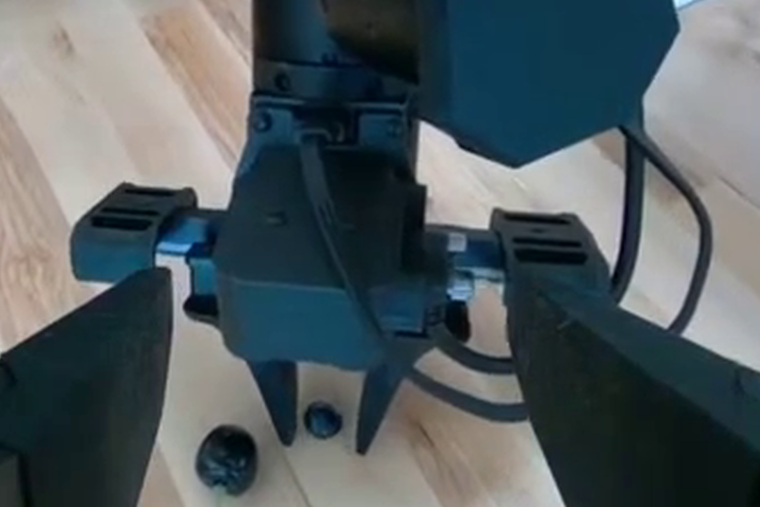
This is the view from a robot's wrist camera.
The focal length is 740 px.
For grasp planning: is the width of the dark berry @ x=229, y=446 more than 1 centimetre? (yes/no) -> Yes
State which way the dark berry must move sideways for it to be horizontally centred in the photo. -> right
